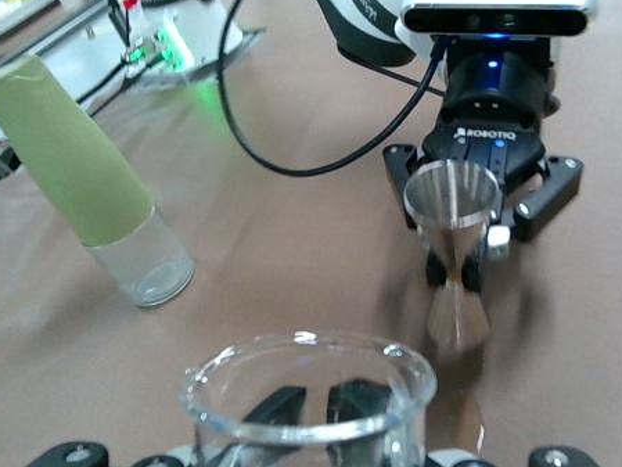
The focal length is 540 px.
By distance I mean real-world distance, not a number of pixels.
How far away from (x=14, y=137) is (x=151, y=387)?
0.222 metres

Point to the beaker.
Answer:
[309, 439]

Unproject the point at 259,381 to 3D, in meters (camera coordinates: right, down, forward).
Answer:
(-0.015, 0.045, 0.167)

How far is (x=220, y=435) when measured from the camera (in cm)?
11.4

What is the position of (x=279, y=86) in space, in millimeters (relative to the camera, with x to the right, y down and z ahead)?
(-47, -223, 818)

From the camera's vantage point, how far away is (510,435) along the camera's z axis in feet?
1.075

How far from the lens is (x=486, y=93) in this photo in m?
0.304

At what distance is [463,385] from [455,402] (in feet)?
0.045

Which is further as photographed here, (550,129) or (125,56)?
(125,56)

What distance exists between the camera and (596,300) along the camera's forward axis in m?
0.375

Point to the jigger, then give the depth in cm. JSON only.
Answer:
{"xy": [456, 226], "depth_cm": 25.7}

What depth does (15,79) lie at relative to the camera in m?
0.401

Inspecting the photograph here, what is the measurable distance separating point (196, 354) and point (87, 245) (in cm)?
13.5

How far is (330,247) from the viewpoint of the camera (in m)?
0.514

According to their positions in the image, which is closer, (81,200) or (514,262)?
(514,262)

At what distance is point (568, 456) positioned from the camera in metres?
0.103

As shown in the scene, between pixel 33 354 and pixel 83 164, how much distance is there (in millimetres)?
212

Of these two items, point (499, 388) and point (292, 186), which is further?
point (292, 186)

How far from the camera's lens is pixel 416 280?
448 mm
